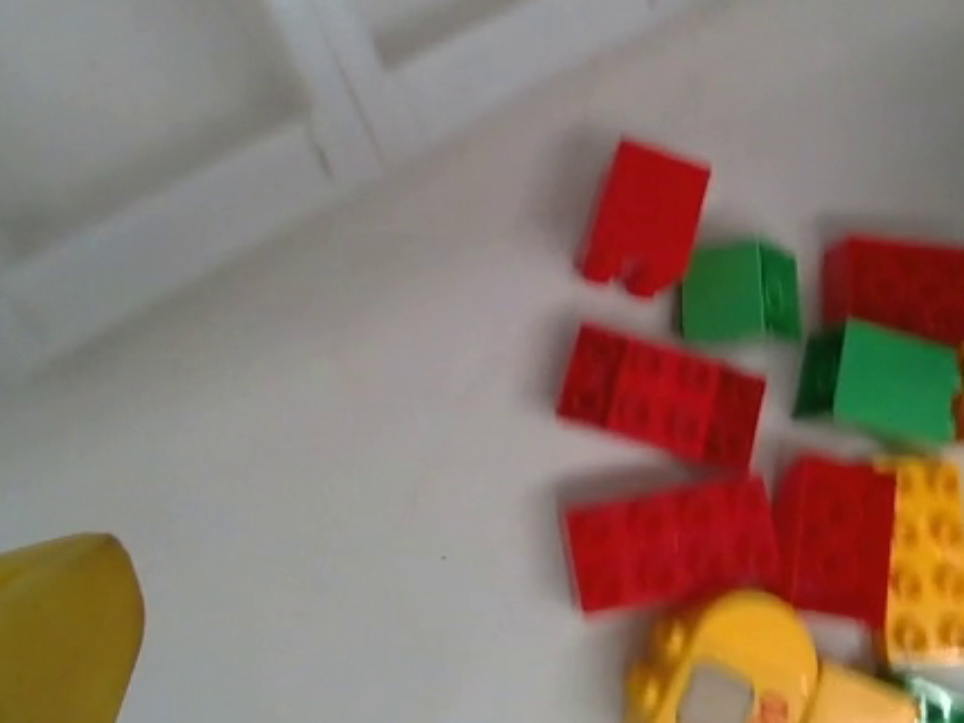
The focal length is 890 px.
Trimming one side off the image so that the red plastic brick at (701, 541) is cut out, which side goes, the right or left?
right

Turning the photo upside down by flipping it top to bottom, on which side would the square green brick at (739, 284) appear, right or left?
right

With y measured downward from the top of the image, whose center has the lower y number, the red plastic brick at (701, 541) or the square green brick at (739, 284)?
the square green brick

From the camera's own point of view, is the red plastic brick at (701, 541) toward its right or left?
right

